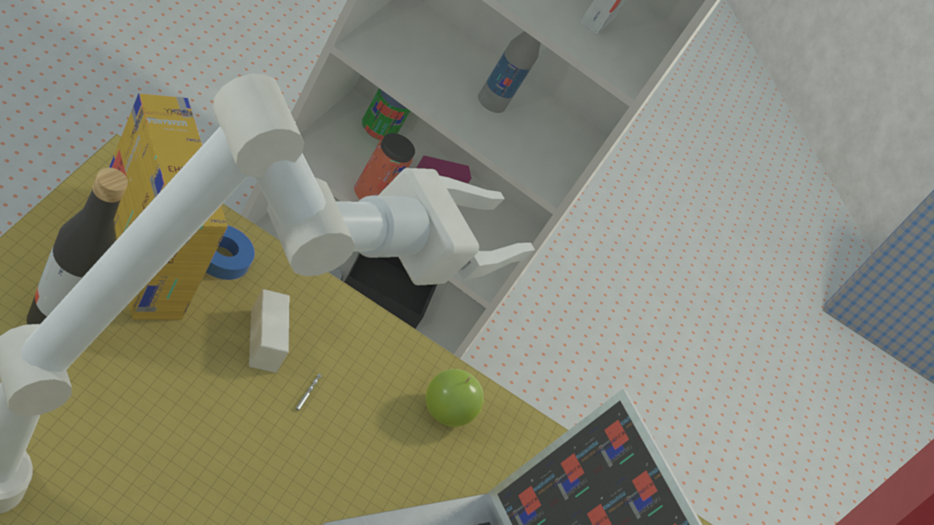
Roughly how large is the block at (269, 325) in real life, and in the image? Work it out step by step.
True size ≈ 9.4 cm
Edges: (268, 370), (271, 291)
Size in the image = √((271 − 268)² + (370 − 291)²) = 79 px
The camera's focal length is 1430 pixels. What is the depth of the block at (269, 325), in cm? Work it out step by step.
Depth = focal length × true size / size in the image = 1430 × 9.4 / 79 = 170.2 cm
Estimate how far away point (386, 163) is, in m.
2.76
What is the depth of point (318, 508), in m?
1.53
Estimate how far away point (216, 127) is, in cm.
324.6
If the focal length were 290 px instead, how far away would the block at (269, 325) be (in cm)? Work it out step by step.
Depth = focal length × true size / size in the image = 290 × 9.4 / 79 = 34.5 cm
